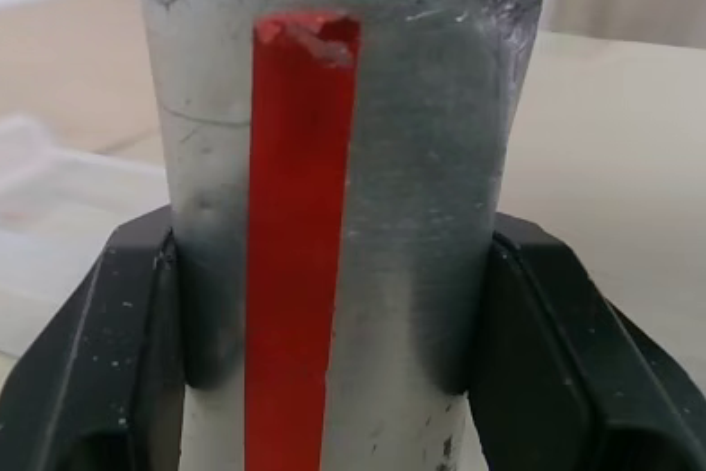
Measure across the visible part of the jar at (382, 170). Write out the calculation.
Actual size ≈ 3.6 cm
Edges: (169, 186), (504, 162)
Size in the image = sqrt((504 - 169)^2 + (186 - 162)^2) = 336 px
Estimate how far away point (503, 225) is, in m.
0.085
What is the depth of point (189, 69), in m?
0.070
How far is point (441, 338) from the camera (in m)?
0.080
